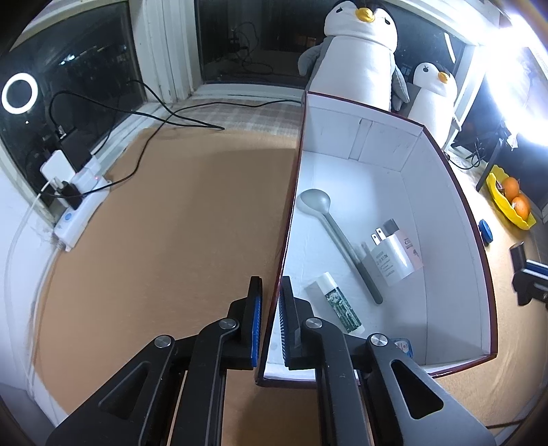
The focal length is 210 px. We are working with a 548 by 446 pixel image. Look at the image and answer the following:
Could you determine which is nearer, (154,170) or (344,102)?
(344,102)

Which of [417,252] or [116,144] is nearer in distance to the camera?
[417,252]

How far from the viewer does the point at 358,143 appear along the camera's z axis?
0.943ft

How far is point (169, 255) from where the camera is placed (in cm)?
21.6

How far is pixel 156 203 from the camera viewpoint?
0.25m

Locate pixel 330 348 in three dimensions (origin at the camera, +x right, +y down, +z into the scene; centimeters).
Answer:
(2.1, 4.2, 6.3)

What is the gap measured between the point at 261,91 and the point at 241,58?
11.0 centimetres

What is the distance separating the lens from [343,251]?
0.23m

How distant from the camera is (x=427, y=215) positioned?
0.729 feet

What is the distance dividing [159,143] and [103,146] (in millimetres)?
132

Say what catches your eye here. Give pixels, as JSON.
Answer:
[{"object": "box", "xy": [456, 192]}]

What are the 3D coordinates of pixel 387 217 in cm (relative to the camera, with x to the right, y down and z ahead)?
(15.9, -1.5, 25.5)

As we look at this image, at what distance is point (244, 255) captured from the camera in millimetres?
220

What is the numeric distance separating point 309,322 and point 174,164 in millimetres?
310

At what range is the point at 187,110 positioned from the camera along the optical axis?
16.03 inches

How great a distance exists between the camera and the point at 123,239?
223 millimetres

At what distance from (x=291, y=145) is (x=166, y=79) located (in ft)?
1.22

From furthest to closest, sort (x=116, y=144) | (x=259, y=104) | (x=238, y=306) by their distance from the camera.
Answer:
(x=259, y=104) > (x=116, y=144) > (x=238, y=306)
